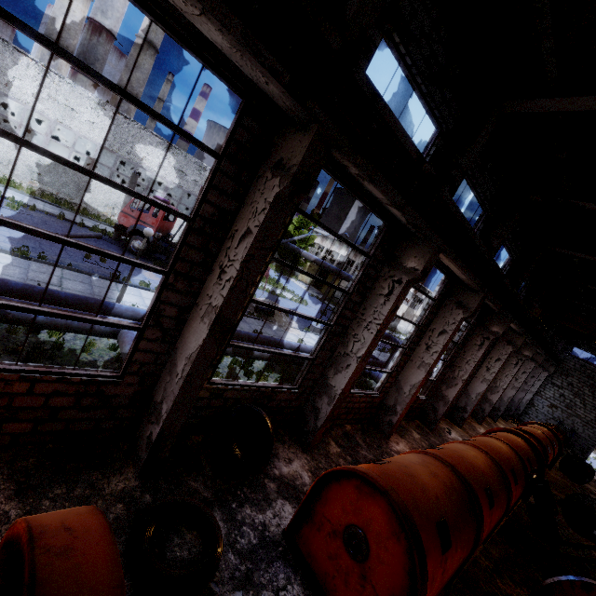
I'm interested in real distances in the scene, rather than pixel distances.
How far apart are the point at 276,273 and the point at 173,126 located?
4565 centimetres

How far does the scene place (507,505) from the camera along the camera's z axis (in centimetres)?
801

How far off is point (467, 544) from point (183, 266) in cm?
711

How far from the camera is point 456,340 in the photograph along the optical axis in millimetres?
14156

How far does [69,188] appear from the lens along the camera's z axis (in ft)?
72.2

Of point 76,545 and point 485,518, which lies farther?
point 485,518

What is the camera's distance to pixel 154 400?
555cm

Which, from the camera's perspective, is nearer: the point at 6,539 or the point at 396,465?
the point at 6,539

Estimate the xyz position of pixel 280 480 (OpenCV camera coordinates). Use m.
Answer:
(-0.40, 4.21, 6.86)

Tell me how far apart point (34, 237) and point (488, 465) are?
19669 mm

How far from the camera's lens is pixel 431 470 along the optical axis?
6.00m

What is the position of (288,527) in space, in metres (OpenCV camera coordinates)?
(-0.18, 4.27, 5.55)

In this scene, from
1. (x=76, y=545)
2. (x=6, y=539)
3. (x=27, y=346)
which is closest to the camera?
(x=76, y=545)

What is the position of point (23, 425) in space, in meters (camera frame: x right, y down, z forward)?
(-4.24, 1.97, 4.61)

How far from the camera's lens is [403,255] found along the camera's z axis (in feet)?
25.6

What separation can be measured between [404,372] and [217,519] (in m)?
8.38

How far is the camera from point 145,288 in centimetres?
1452

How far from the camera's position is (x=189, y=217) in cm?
473

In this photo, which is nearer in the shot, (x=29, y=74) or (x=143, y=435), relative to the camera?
(x=143, y=435)

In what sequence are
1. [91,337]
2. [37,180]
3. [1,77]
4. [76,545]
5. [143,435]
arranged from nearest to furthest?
[76,545] < [143,435] < [91,337] < [1,77] < [37,180]

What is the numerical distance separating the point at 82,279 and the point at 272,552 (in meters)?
12.1

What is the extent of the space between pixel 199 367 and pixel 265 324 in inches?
562

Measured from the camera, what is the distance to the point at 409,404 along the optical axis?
1133 cm
